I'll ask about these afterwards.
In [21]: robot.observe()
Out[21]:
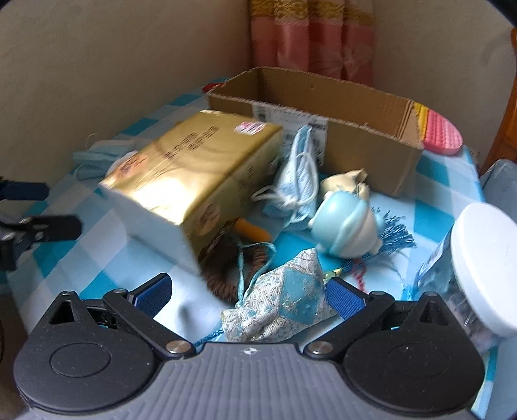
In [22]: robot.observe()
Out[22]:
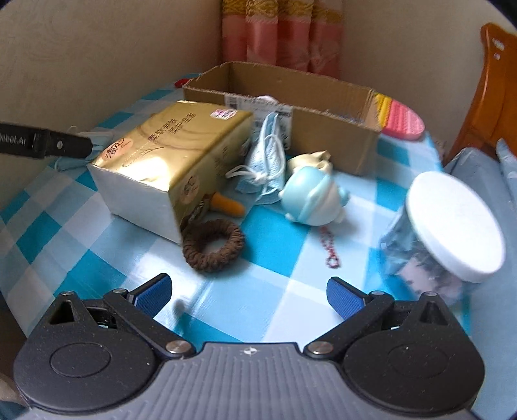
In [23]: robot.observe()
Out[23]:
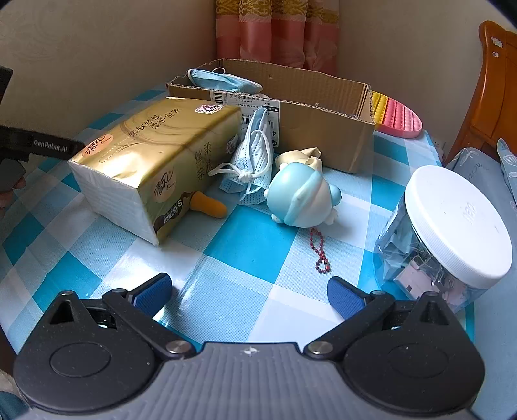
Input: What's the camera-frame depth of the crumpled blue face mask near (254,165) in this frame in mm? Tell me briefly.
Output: Approximately 186mm.
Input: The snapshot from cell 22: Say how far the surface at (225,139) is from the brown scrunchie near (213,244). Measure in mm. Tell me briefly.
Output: Estimated: 84mm.
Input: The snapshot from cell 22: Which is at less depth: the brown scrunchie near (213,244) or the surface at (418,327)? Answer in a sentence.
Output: The closer one is the surface at (418,327).
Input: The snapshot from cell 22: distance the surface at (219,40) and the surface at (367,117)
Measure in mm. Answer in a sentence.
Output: My estimate is 507mm.
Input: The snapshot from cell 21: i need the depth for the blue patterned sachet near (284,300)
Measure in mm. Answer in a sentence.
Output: It's 127mm away.
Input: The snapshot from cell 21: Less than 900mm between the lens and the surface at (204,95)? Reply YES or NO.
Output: YES
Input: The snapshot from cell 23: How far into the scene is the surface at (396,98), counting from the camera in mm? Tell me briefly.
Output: 816mm.
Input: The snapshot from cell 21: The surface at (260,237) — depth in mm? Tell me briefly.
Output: 178mm.
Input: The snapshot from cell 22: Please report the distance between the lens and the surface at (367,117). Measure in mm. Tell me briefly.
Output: Maybe 273mm.
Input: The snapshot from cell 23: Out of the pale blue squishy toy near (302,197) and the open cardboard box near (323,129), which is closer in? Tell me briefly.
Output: The pale blue squishy toy, it seems.
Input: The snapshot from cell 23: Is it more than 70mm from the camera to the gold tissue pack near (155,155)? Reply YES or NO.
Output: YES
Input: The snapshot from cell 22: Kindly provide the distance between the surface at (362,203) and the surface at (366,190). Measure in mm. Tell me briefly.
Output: Around 22mm.
